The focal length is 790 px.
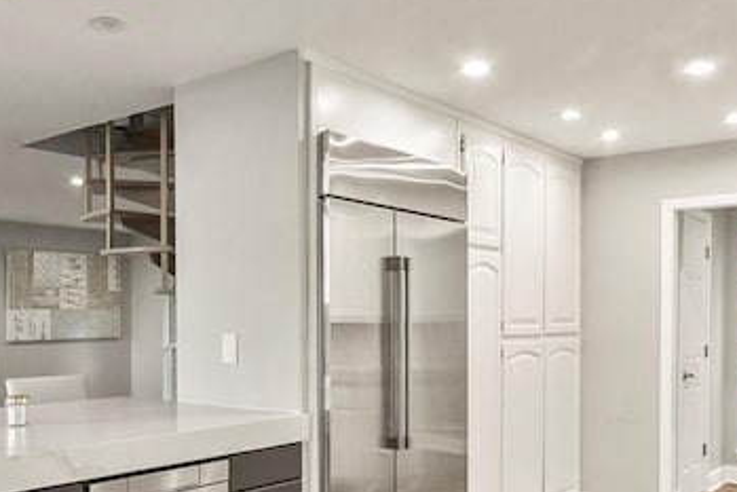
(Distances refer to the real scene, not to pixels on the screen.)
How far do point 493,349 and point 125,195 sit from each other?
224 cm

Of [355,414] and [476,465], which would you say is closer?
[355,414]

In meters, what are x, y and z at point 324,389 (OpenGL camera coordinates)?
(-0.18, -0.58, -3.17)

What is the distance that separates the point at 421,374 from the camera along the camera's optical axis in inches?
144

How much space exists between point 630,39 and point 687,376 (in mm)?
3157

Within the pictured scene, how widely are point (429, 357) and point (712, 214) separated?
3478 millimetres

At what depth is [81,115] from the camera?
156 inches

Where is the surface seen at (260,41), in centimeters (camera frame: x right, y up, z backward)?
(-42, 79, -309)

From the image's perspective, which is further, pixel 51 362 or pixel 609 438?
pixel 51 362

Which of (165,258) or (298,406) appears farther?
(165,258)

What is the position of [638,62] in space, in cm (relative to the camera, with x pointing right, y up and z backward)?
(112, 76, -357)

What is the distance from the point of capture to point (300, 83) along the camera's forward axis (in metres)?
3.23

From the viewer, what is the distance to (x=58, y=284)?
330 inches

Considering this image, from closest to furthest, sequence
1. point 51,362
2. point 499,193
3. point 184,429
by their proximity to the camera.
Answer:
point 184,429
point 499,193
point 51,362

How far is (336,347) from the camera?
321 cm

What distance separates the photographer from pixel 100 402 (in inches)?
140

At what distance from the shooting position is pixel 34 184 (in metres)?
6.00

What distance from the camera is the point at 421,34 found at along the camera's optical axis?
3.12 m

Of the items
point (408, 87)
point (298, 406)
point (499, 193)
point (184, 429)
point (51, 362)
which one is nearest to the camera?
point (184, 429)

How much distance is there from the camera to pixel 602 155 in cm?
550

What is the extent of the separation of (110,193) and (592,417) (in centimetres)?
343

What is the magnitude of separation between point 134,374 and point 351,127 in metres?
6.64

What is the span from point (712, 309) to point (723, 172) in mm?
1616
